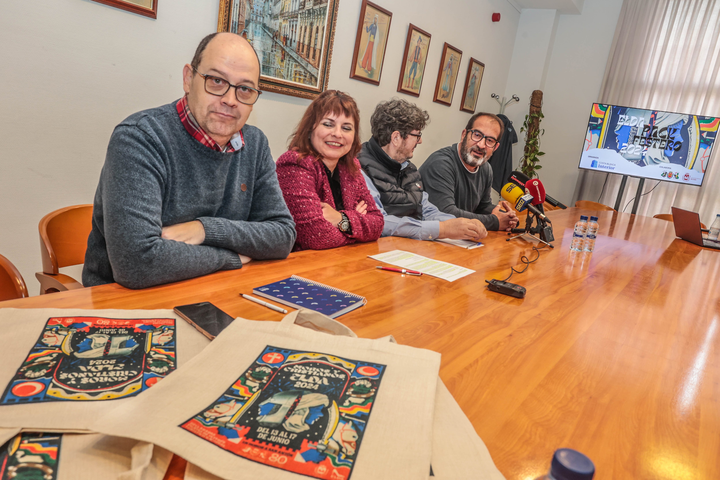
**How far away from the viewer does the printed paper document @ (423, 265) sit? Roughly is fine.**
The camera is 139 cm from the printed paper document @ (423, 265).

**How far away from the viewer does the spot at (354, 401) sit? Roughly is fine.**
The camera is 73 cm from the spot at (354, 401).

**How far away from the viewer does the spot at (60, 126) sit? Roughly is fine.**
The camera is 177 cm from the spot at (60, 126).

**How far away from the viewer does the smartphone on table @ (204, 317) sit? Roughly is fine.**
The camera is 90 cm from the smartphone on table @ (204, 317).

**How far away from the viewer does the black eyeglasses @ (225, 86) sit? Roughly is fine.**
The camera is 125 cm from the black eyeglasses @ (225, 86).

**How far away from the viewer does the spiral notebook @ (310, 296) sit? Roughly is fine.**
The camera is 106 cm from the spiral notebook @ (310, 296).

